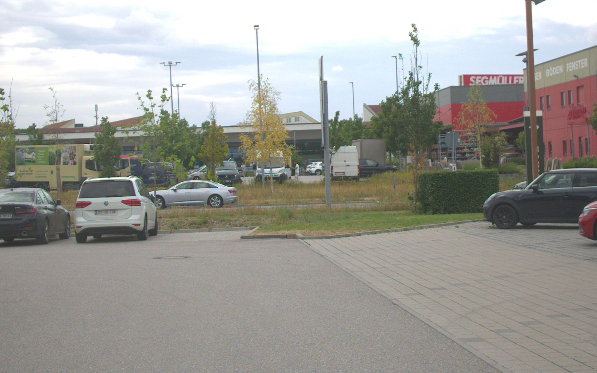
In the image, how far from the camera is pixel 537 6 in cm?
2859

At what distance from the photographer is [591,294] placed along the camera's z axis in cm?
1294

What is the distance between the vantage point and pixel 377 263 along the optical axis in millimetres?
17727

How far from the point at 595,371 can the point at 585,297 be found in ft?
15.1

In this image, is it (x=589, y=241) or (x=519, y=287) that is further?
(x=589, y=241)

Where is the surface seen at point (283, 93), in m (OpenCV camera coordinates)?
(-0.88, -5.55, 64.36)

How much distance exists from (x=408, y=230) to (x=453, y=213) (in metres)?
7.00

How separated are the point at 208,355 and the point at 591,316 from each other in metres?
4.34

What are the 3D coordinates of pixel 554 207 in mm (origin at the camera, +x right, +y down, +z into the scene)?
(6110, 491, 25550)

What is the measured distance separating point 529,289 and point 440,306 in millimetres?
1843

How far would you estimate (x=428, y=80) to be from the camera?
115ft

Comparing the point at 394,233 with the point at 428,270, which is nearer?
the point at 428,270

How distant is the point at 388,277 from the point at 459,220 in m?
13.4

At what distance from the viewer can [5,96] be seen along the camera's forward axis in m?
35.5

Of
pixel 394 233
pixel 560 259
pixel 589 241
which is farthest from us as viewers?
pixel 394 233

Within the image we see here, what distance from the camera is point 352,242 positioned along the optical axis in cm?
2240

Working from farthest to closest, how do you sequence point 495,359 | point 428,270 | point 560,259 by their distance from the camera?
1. point 560,259
2. point 428,270
3. point 495,359

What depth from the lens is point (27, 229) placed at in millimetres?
26382

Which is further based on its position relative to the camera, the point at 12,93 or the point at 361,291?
the point at 12,93

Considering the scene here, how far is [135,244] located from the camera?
23949 mm

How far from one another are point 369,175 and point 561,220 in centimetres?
4497

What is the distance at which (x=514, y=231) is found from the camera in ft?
82.6

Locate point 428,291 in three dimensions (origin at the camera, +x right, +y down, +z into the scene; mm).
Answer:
(1652, 1325, 13567)
